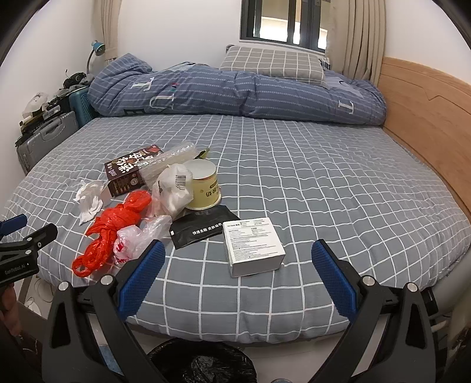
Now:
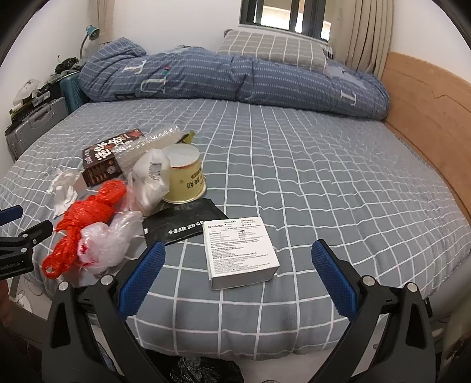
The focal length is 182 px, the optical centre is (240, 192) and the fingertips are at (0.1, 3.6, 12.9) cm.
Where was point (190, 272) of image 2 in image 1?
[213, 264]
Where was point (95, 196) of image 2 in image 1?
[124, 205]
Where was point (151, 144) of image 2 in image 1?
[170, 159]
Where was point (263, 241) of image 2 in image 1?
[271, 235]
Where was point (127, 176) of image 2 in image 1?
[151, 187]
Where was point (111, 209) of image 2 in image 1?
[138, 215]
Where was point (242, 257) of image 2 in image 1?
[256, 248]
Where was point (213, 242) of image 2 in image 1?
[232, 237]
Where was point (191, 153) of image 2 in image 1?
[208, 167]
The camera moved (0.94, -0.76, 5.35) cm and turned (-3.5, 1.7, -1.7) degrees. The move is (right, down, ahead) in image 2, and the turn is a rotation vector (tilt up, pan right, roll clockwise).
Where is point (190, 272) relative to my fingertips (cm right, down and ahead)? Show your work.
Same point in image 1: (213, 264)
Lens distortion: too large to triangulate
Depth ≈ 18.7 cm
Right of the camera ≈ -5.6 cm
Down from the camera ≈ 9.2 cm
Offset = (right, down, depth) - fingertips = (-5.6, 9.2, 18.7) - (0.1, 3.6, 12.9) = (-5.7, 5.6, 5.8) cm
If I closed now, would that point be between the fingertips? no
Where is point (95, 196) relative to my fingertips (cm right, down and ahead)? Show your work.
Same point in image 1: (124, 205)
Lens distortion: too large to triangulate
Depth ≈ 21.5 cm
Right of the camera ≈ -22.2 cm
Down from the camera ≈ 0.7 cm
Offset = (right, down, depth) - fingertips = (-22.2, 0.7, 21.5) - (0.1, 3.6, 12.9) = (-22.3, -2.9, 8.6) cm
If I closed now, would that point be between the fingertips? no
